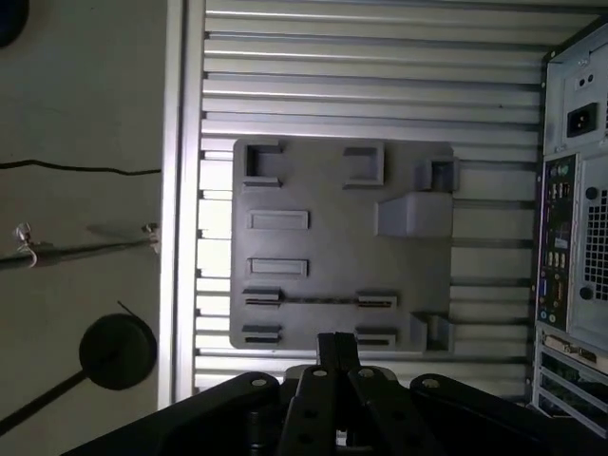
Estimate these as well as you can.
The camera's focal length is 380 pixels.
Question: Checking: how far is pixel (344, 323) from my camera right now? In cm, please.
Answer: Roughly 36.8 centimetres

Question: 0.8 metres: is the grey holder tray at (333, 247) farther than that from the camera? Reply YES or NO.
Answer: NO

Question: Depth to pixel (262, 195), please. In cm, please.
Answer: Roughly 36.6 centimetres

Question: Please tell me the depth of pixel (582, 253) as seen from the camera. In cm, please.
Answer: Roughly 30.9 centimetres

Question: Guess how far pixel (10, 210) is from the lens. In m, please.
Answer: Roughly 1.173 metres

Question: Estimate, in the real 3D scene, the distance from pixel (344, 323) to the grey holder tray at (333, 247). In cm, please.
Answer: Roughly 7.5 centimetres

